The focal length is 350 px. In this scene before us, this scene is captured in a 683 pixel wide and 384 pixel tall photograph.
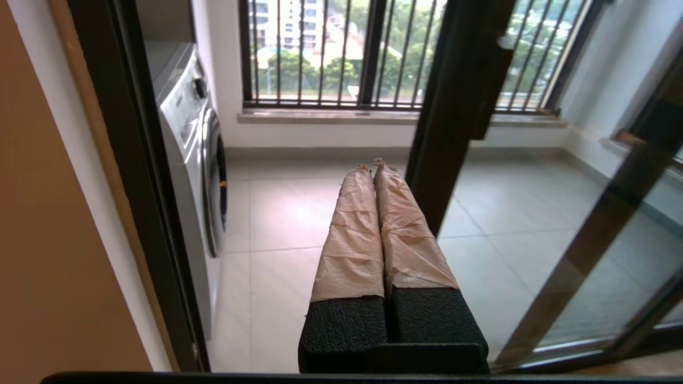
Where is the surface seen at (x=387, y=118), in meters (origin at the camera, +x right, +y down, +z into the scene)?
(0.304, -0.514, 2.299)

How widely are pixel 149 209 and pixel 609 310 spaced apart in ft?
3.88

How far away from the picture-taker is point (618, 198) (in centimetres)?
77.0

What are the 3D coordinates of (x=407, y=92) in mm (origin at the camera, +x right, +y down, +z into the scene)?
(461, -714, 2396)

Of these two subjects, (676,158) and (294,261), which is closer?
(676,158)

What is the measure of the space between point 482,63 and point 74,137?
0.48m

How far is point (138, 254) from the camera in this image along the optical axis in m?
0.50

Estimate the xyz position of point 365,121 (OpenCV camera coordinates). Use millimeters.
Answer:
(158, -486, 2286)

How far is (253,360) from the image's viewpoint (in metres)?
1.19

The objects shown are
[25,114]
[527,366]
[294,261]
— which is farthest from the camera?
[294,261]

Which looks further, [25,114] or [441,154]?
[441,154]

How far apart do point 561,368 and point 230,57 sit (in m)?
2.07

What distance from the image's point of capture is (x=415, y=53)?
224.1 cm

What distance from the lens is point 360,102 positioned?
7.759 ft

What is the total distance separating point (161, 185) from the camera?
1.590 ft

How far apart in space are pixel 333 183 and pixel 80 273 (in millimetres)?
1743

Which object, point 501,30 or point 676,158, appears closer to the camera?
point 501,30

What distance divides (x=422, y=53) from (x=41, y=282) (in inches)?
89.80

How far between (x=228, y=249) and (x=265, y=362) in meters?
0.59

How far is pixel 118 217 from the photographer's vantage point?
0.45 m

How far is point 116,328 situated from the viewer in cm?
47.3

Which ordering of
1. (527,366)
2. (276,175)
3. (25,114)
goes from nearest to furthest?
(25,114)
(527,366)
(276,175)

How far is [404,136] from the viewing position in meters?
2.40
